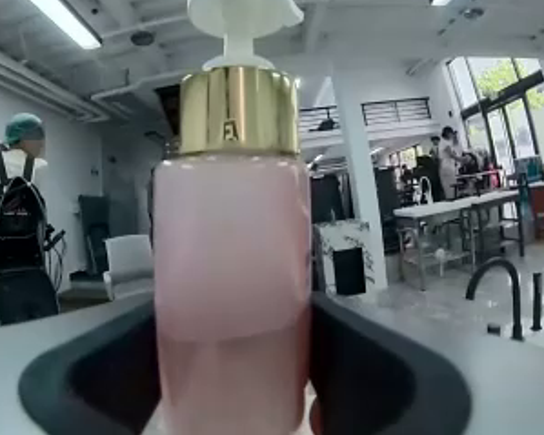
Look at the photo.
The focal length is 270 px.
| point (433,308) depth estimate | 2.30 m |
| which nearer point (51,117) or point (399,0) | point (399,0) |
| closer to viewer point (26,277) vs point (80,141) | point (26,277) |
